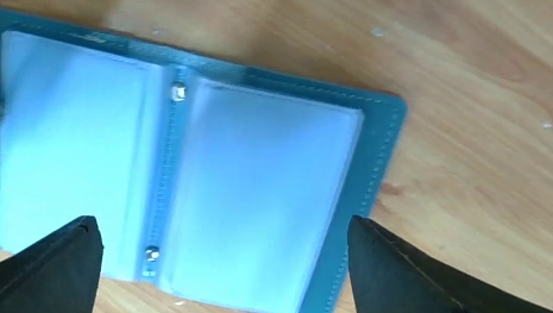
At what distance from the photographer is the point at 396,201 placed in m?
0.203

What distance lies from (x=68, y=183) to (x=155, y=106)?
50 mm

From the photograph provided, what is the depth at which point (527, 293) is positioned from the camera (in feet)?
0.712

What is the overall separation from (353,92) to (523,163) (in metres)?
0.069

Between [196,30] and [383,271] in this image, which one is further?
[196,30]

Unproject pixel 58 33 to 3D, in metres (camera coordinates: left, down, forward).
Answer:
(0.078, -0.044, 0.176)

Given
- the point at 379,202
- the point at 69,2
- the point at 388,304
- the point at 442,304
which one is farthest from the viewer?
the point at 379,202

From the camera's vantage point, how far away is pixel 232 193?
0.191 meters

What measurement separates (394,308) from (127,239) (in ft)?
0.406

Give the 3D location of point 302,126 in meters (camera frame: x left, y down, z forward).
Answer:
(-0.009, -0.010, 0.181)

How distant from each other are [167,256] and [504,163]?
0.436 feet

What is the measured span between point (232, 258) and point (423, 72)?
0.327ft

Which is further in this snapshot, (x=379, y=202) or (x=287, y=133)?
(x=379, y=202)

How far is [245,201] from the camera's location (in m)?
0.192

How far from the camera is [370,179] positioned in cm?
19.5

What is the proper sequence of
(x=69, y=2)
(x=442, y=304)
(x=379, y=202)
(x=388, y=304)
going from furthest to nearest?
(x=379, y=202) → (x=69, y=2) → (x=388, y=304) → (x=442, y=304)

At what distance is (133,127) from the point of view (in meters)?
0.183

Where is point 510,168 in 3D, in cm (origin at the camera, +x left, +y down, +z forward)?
(-8.5, 0.5, 19.6)

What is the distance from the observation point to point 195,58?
0.179 metres

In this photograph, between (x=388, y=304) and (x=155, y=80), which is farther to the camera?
(x=155, y=80)

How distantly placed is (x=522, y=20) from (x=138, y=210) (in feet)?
0.491

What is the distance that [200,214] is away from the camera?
19.5 centimetres

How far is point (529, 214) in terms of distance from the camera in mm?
203
